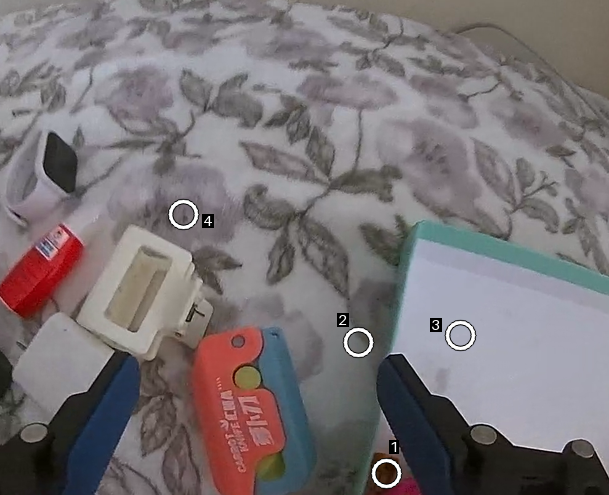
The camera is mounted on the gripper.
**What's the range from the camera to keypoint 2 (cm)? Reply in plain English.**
The camera sees keypoint 2 at a depth of 17.3 cm.

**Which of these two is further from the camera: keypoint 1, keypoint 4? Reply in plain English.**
For keypoint 1 versus keypoint 4, the deeper object is keypoint 4.

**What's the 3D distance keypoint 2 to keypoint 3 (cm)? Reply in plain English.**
The Euclidean distance from keypoint 2 to keypoint 3 measures 5.3 cm.

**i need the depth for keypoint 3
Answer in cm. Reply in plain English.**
From the viewpoint of this photo, keypoint 3 is 17.5 cm away.

